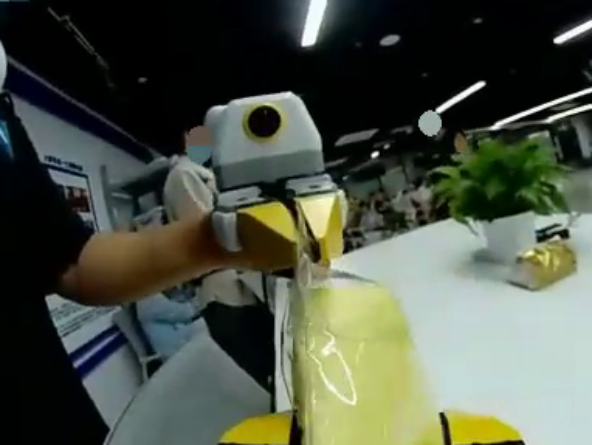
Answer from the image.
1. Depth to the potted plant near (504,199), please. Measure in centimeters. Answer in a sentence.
Seen from the camera, the potted plant near (504,199) lies at a depth of 66.5 cm.
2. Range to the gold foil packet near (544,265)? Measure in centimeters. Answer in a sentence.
The gold foil packet near (544,265) sits 49.7 cm from the camera.
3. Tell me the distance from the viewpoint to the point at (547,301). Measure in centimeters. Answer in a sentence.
Seen from the camera, the point at (547,301) lies at a depth of 44.2 cm.
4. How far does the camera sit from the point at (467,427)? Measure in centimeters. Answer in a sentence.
Measured from the camera, the point at (467,427) is 7.0 cm away.
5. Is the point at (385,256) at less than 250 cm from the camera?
Yes.
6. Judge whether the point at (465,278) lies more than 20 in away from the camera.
Yes.
